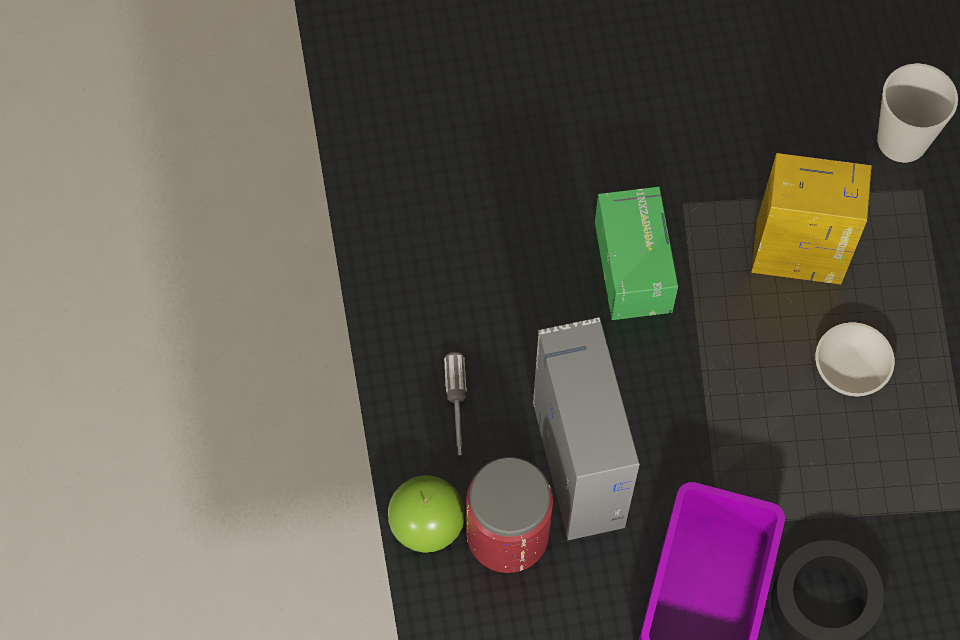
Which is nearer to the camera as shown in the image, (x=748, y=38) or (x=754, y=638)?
(x=754, y=638)

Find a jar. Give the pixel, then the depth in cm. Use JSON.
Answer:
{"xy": [508, 514], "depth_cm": 209.1}

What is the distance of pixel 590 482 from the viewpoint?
205.4 cm

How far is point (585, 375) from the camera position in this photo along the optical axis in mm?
2070

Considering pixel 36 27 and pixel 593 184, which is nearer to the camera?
pixel 593 184

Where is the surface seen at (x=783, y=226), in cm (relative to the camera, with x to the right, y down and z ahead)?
(31.9, -9.8, 222.4)

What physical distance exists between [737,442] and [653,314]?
0.171m

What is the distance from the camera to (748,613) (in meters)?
2.192

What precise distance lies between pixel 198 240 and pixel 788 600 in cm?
152.1

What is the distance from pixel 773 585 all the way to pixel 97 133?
167.8 cm

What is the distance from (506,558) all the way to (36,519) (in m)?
1.276

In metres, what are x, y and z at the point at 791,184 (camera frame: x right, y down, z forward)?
(0.324, -0.141, 2.198)

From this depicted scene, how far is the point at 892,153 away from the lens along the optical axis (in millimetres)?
2382

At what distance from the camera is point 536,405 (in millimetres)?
2252

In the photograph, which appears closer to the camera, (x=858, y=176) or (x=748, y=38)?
(x=858, y=176)

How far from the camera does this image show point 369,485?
324.1cm

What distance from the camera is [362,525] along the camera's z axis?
3.217 metres

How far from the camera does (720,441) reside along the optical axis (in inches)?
89.23
